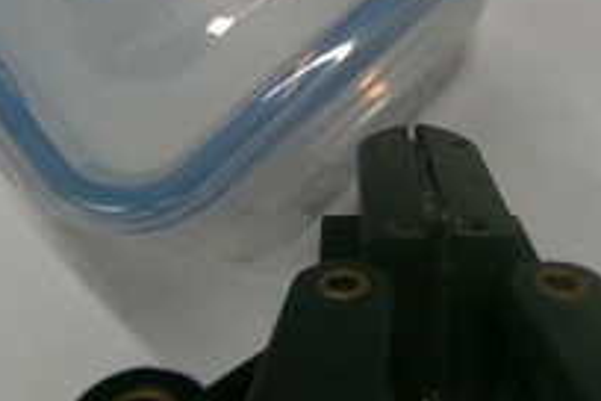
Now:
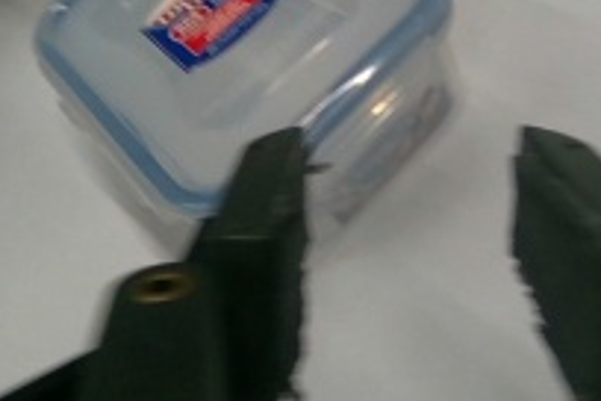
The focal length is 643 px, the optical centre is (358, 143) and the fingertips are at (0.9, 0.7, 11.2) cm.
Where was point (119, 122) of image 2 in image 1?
out of view
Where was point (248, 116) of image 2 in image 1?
[192, 65]
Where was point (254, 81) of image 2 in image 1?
[202, 8]
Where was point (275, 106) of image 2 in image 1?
[237, 52]
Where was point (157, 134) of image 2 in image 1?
[37, 83]
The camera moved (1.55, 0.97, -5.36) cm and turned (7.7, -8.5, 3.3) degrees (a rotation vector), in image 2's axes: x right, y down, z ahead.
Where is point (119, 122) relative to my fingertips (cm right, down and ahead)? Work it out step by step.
Match in image 1: out of view, so can't triangulate
Depth by eye ≈ 16.9 cm
Right of the camera = (x - centre x) · depth / focal length = (119 - 358) · 16.9 / 643 = -6.3 cm
Down from the camera = (y - centre y) · depth / focal length = (122 - 143) · 16.9 / 643 = -0.6 cm
Offset = (right, down, depth) - fingertips = (-6.3, -0.6, 16.9) - (0.9, 0.7, 11.2) = (-7.2, -1.3, 5.7) cm
Is that point where the fingertips would close? no
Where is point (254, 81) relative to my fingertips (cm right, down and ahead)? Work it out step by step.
Match in image 1: (202, 8)
Lens distortion: small
Corrected for the turn = (202, 8) rotated by (-7.7, 8.5, -3.3) degrees = (297, 105)
Parallax in x = 297 - 254 = 43 px
Pixels from centre = 297 - 358 = -61 px
Depth = (focal length · move right - pixels from centre · move ahead) / parallax = (643 · 1.55 - (-61) · (-5.36)) / 43 = (996.65 - 326.96) / 43 = 669.69 / 43 = 15.6 cm
Right of the camera = (x - centre x) · depth / focal length = (254 - 358) · 15.6 / 643 = -2.5 cm
Down from the camera = (y - centre y) · depth / focal length = (81 - 143) · 15.6 / 643 = -1.5 cm
Offset = (right, down, depth) - fingertips = (-2.5, -1.5, 15.6) - (0.9, 0.7, 11.2) = (-3.4, -2.2, 4.4) cm
Is that point where the fingertips would close? no
